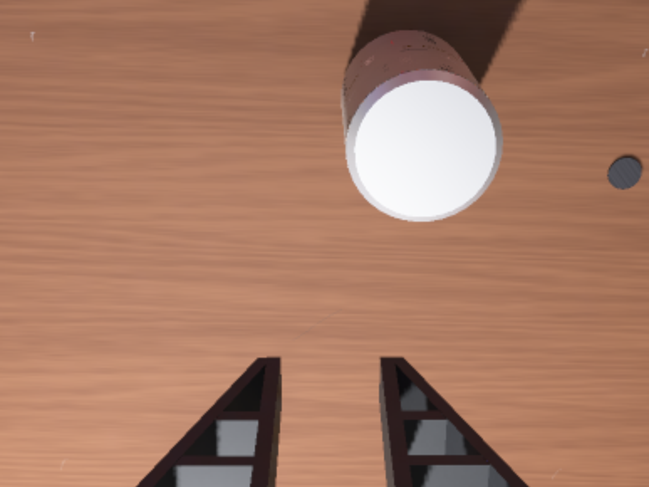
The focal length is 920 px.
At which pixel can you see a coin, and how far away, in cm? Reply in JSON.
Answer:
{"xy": [624, 173], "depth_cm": 55.5}

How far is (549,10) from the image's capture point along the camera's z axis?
0.520 meters

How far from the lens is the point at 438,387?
2.012ft

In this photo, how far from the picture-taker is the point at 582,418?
624 millimetres

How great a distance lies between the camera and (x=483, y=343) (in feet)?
1.971

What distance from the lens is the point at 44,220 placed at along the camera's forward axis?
0.566m

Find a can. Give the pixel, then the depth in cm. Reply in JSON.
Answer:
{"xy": [418, 128], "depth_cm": 43.2}

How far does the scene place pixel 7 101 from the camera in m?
0.537
